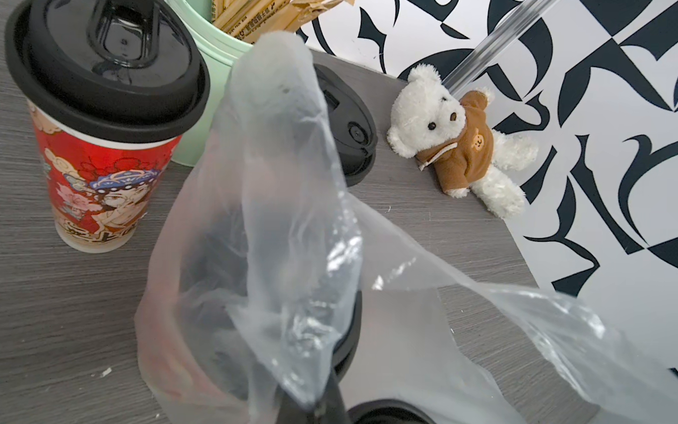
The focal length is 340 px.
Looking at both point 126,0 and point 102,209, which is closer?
point 126,0

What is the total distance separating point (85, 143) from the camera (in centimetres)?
14.5

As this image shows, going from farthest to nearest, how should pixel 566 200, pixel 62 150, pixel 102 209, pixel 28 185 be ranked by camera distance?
pixel 566 200
pixel 28 185
pixel 102 209
pixel 62 150

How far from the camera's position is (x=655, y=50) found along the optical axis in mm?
610

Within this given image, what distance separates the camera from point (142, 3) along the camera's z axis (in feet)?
0.529

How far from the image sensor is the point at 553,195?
0.728 meters

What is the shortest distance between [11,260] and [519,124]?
862 mm

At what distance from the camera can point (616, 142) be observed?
0.653 metres

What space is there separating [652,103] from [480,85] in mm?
313

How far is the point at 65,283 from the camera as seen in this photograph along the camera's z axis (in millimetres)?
235

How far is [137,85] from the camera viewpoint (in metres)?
0.140

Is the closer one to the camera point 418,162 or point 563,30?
point 418,162

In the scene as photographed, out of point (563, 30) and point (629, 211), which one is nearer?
point (629, 211)

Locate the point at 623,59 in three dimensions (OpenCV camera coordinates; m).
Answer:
(0.499, -0.255, 0.643)

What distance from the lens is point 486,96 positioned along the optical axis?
2.103 ft

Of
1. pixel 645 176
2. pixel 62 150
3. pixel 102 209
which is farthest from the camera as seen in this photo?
pixel 645 176

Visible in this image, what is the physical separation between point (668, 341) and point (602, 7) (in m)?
0.551

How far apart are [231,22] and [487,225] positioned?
22.62 inches

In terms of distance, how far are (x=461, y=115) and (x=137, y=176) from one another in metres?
0.514

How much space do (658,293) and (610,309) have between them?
0.236 ft

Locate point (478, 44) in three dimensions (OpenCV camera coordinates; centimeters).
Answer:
(31.5, -36.2, 79.7)

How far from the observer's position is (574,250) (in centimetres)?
70.2

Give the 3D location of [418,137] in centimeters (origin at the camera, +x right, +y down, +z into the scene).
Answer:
(12.9, -11.8, 57.7)
